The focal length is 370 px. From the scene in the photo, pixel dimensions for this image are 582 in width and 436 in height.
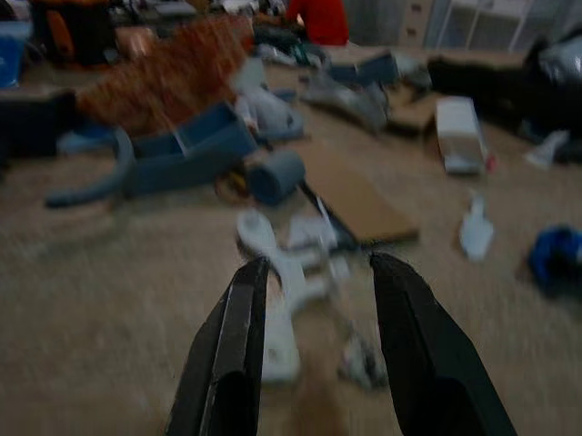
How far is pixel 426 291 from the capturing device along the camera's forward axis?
8.7cm

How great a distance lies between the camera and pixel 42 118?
275 mm

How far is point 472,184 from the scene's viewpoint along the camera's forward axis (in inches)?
10.71

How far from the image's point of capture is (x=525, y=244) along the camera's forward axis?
0.711 feet

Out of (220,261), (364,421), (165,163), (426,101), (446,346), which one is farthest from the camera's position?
(426,101)

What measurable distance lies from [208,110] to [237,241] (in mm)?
116

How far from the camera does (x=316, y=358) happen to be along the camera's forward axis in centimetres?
15.4

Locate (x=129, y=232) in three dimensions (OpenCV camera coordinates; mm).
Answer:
(-91, 10, 213)

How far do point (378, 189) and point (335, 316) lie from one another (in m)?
0.119

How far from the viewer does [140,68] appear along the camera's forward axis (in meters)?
0.293

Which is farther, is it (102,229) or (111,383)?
(102,229)

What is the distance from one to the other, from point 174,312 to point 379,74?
357 millimetres

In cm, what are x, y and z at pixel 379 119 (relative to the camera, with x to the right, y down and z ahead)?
(8.0, -8.5, 33.3)

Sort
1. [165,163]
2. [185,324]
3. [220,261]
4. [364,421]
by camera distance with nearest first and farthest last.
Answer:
1. [364,421]
2. [185,324]
3. [220,261]
4. [165,163]

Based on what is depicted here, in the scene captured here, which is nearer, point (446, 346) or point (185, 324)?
point (446, 346)

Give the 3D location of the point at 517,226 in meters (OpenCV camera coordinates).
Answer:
(0.142, 0.007, 0.231)

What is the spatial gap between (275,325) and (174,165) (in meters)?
0.132

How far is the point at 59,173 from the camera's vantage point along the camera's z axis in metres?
0.263

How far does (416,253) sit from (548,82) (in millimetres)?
282

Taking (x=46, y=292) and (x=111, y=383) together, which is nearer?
(x=111, y=383)

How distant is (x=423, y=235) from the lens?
0.221 meters

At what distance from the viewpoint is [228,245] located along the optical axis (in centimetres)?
20.7
